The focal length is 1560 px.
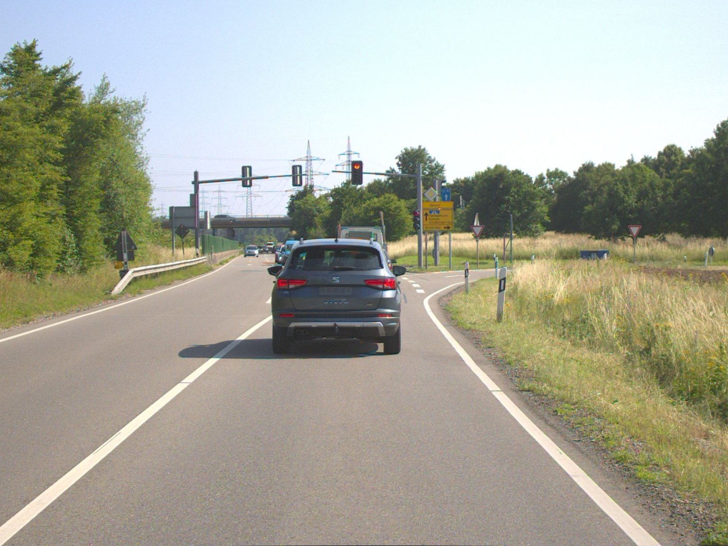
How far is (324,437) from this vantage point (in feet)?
40.5

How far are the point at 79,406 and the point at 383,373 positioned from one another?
4.70m

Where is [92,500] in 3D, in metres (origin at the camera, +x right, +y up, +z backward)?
(-1.60, -1.33, -9.21)

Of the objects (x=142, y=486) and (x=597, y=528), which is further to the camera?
(x=142, y=486)

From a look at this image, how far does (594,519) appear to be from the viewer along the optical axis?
882 cm

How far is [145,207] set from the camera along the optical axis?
71.1 meters

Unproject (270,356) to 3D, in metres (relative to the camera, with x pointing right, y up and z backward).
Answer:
(-1.27, -1.12, -21.11)

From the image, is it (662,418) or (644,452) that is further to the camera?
(662,418)

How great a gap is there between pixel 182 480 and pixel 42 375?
27.0ft

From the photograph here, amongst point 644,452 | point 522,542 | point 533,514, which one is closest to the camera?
point 522,542

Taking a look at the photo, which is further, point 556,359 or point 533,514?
point 556,359

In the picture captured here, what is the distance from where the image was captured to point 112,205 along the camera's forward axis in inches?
2262

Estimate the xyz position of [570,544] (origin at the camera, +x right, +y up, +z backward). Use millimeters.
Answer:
(1052, -1376, -7957)

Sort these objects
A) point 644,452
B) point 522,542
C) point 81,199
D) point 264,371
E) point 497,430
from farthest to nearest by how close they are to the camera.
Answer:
point 81,199 → point 264,371 → point 497,430 → point 644,452 → point 522,542

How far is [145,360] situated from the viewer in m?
20.2

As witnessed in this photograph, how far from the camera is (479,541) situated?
8.10m

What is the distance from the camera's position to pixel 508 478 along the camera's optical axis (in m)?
10.2

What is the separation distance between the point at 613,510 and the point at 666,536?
2.36ft

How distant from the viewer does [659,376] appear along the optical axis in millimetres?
19119

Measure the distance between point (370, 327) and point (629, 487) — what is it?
10.7 metres

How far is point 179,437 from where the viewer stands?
12.3 meters

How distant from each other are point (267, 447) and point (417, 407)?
304 cm

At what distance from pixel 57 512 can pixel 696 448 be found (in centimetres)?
516
